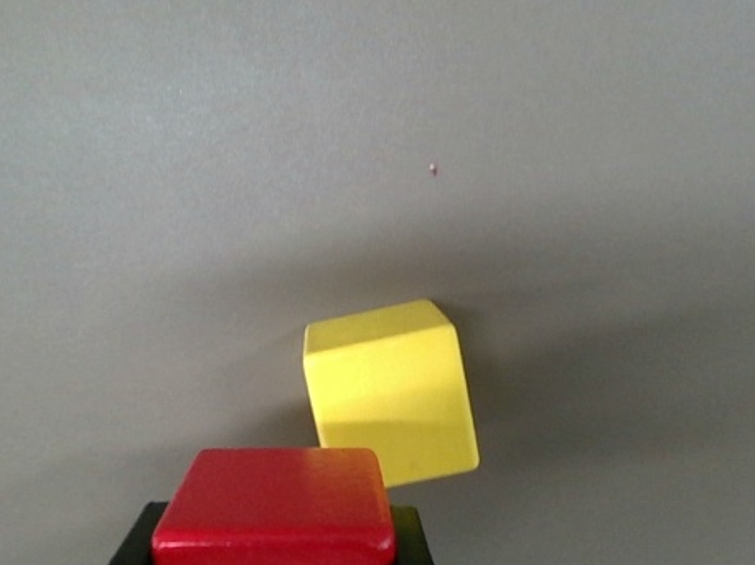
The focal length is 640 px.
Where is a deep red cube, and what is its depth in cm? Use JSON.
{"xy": [274, 564], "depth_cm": 13.1}
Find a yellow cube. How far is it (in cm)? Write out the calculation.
Location: (389, 394)
Opposite edges: (313, 412), (464, 381)
Size in pixels = sqrt((464 - 313)^2 + (412 - 381)^2) = 154 px
Physical size: about 4.9 cm
Distance = focal length * physical size / size in pixels = 640 * 4.9 / 154 = 20.4 cm
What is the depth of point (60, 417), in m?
0.25
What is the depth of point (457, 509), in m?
0.26
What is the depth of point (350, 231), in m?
0.24
